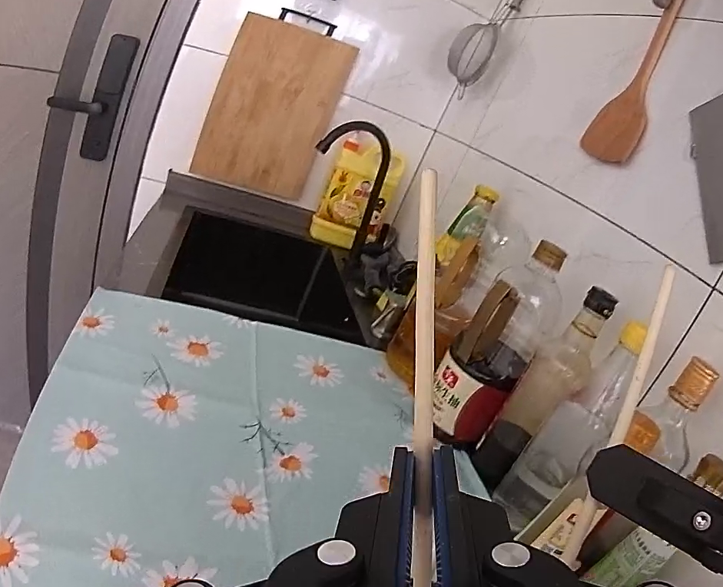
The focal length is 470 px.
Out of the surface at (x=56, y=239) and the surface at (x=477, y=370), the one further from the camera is the surface at (x=56, y=239).
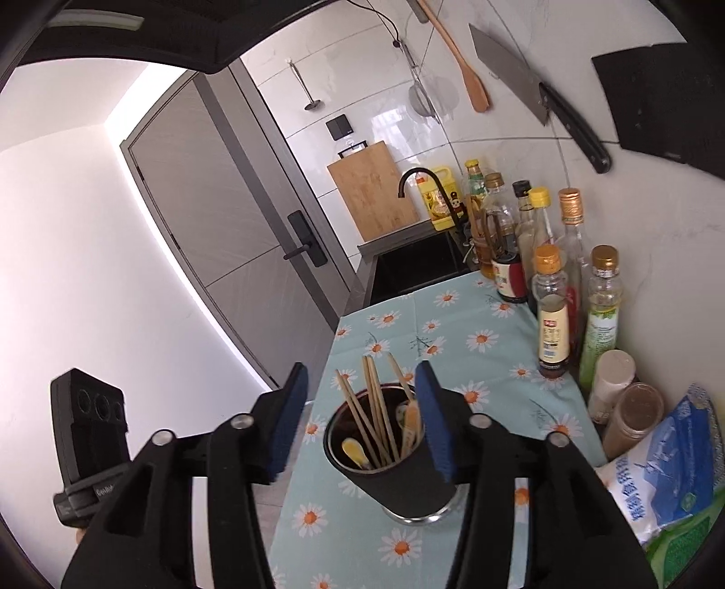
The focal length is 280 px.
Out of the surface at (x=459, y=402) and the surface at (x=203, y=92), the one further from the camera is the surface at (x=203, y=92).
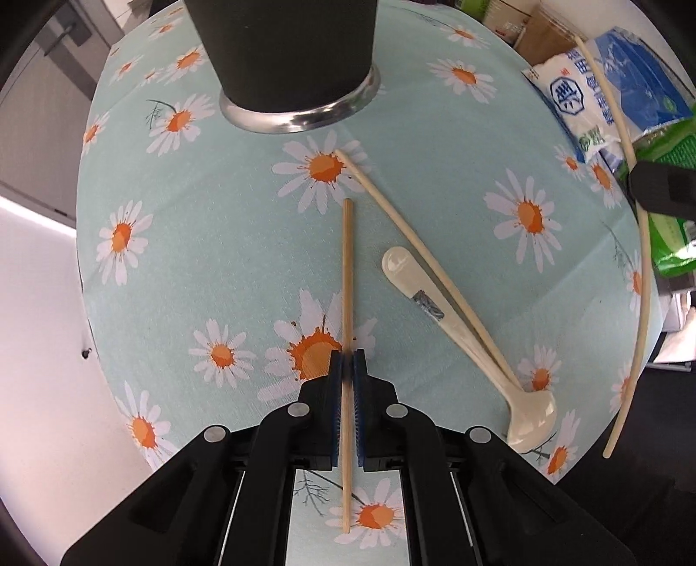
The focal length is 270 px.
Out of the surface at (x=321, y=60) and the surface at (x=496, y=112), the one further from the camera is the surface at (x=496, y=112).
